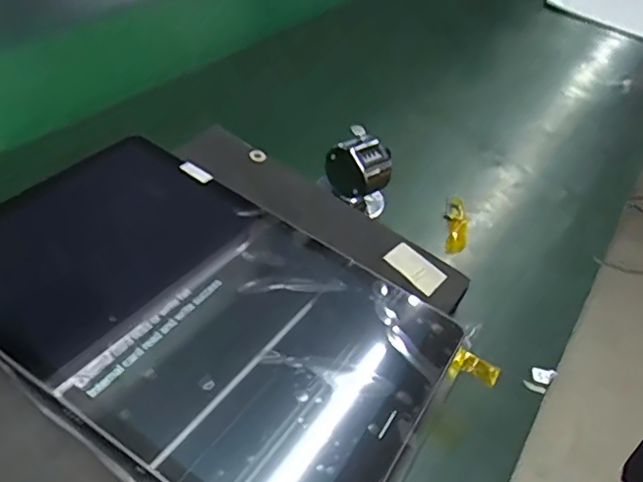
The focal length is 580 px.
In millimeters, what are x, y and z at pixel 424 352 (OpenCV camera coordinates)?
(56, 61, 315)

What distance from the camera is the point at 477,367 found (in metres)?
0.32

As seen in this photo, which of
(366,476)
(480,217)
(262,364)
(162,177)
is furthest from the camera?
(480,217)

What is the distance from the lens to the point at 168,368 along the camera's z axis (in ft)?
0.90

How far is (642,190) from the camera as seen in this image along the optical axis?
1.72 meters

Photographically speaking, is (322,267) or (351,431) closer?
(351,431)

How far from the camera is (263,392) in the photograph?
27.3 centimetres

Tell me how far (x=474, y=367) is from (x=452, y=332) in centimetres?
2.2

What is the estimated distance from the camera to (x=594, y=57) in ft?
2.61

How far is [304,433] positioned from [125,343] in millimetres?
96

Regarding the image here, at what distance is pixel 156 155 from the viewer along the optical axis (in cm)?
37.8

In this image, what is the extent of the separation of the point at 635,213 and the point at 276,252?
1817 mm

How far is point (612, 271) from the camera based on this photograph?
5.712 feet

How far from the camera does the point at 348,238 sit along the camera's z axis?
0.38m

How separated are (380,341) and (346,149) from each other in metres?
0.16

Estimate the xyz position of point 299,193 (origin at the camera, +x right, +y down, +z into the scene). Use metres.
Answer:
(-0.015, -0.033, 0.397)

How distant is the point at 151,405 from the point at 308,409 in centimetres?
7.2

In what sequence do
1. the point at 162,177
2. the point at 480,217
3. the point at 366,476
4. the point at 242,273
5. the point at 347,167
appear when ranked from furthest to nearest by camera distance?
1. the point at 480,217
2. the point at 347,167
3. the point at 162,177
4. the point at 242,273
5. the point at 366,476

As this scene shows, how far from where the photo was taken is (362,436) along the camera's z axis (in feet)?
0.89

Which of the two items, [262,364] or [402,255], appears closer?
[262,364]

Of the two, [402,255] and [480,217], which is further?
[480,217]

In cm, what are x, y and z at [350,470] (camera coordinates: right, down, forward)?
(1.3, 10.2, 25.7)

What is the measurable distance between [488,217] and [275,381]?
263mm
